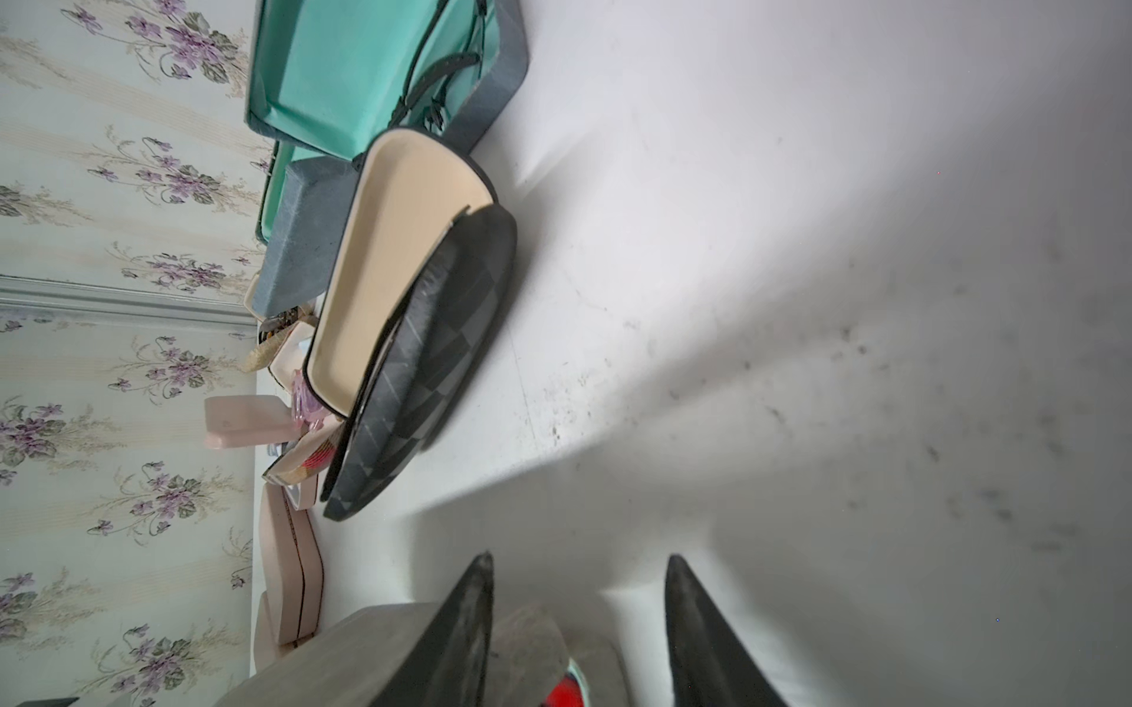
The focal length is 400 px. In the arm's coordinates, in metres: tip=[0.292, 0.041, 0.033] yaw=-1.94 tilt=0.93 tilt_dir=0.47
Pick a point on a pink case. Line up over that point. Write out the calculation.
Pink case: at (245, 420)
Going straight down, the gripper lands at: (648, 542)
Offset right in the picture ≈ -0.413 m
Offset up in the picture ≈ 0.015 m
Picture right, in the arm's axes = (cos(yaw), sin(yaw)) = (cos(-1.94), sin(-1.94)) = (-0.361, -0.933)
Picture up, in the arm's axes = (-sin(yaw), cos(yaw)) = (0.933, -0.361)
Move = offset right * picture right + offset up * picture up = -0.413 * (-0.361, -0.933) + 0.015 * (0.933, -0.361) = (0.163, 0.380) m
New position = tip + move = (0.292, 0.041) + (0.163, 0.380) = (0.455, 0.421) m
Distance to move = sqrt(0.163^2 + 0.380^2) = 0.413 m
Lined up to begin with (within 0.02 m)? 0.413 >= 0.02, so no
